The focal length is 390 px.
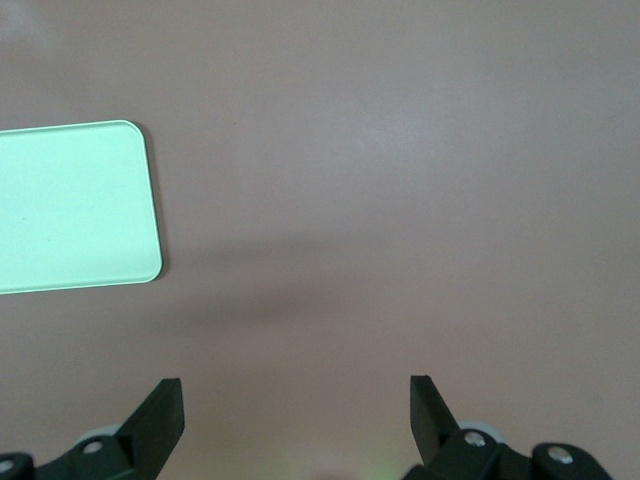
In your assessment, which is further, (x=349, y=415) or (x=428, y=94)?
(x=349, y=415)

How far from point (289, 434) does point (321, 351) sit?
172 mm

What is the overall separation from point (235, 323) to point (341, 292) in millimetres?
191

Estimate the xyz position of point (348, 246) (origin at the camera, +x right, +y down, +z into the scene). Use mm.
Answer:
(43, 8, 645)

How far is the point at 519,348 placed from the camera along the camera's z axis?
66.7 centimetres

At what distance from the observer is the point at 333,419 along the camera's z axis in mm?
694

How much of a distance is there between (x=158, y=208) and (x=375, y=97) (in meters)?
0.396

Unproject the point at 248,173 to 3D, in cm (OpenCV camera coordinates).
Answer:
(-12.0, -11.1, 62.9)

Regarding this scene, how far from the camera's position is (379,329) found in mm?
666

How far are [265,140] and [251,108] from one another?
0.177 feet

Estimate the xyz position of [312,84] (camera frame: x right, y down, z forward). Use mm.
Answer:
(-16, -246, 605)

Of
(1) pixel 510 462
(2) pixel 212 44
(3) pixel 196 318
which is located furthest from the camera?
(3) pixel 196 318

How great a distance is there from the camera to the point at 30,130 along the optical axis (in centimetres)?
61.8

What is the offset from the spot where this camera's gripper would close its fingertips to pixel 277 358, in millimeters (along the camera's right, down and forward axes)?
(-68, 145, 514)

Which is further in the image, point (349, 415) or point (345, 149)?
point (349, 415)

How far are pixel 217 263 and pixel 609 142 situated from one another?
0.665 metres

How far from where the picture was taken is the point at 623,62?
0.592 meters

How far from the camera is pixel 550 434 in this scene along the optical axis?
2.271 ft

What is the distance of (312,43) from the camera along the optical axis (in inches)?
23.44

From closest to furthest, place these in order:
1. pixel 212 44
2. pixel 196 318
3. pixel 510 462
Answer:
pixel 510 462 < pixel 212 44 < pixel 196 318

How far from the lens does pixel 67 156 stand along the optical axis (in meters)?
0.624

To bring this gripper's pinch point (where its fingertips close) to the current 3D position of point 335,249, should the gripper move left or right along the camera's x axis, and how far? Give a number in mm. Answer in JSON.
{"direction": "right", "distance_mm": 33}

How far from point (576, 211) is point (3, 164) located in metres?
0.941

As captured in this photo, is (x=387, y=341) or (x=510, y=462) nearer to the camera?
(x=510, y=462)

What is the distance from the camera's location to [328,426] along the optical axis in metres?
0.696

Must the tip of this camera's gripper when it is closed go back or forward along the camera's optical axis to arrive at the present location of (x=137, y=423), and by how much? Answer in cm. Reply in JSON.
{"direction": "back", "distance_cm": 4.9}

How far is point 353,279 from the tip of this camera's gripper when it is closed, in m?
0.494
